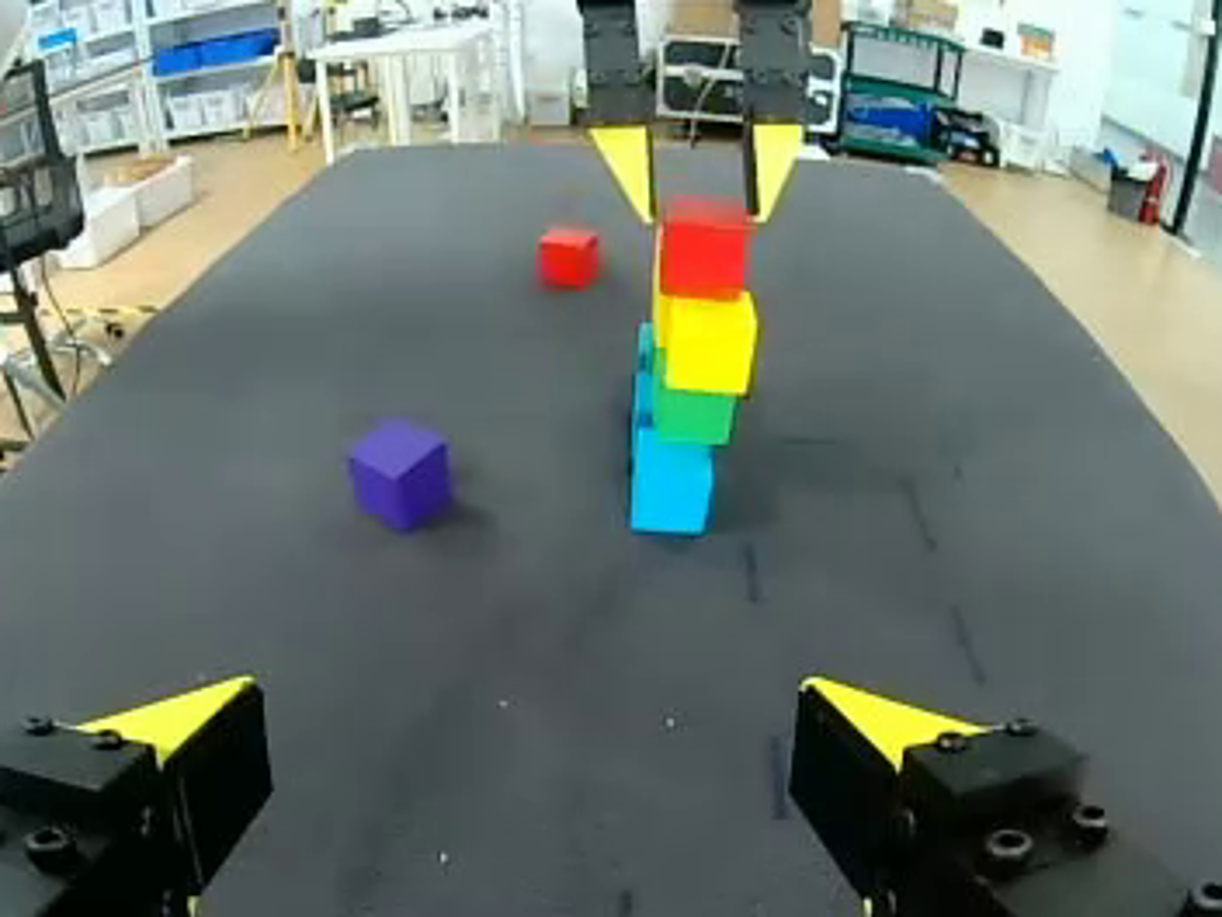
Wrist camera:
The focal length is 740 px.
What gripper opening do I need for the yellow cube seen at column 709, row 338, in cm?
3.6 cm
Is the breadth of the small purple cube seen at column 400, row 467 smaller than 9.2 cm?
yes
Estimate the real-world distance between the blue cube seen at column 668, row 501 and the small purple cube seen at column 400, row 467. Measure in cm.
10.5 cm
